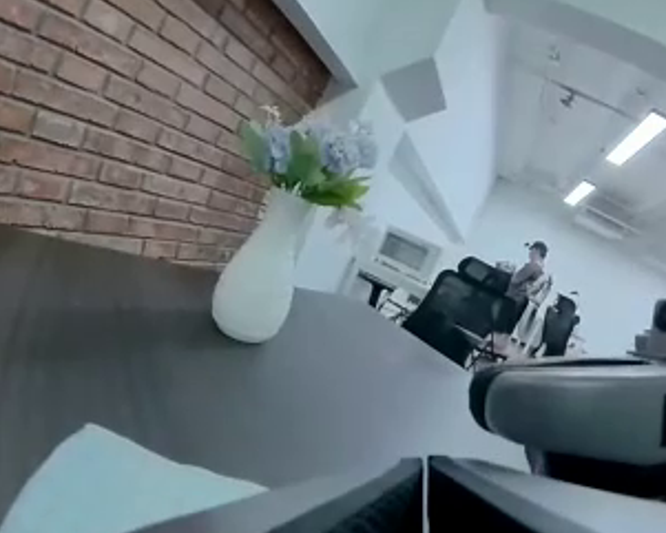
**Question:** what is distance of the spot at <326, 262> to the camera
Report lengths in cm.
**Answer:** 147.5 cm.

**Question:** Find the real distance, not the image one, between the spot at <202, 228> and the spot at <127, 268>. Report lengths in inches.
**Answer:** 23.4 in.

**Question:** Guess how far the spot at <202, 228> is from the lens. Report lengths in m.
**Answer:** 1.095 m.

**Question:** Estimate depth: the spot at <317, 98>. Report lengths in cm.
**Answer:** 126.1 cm.

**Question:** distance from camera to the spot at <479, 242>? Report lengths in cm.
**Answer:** 481.7 cm.

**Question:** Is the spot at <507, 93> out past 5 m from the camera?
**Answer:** No.

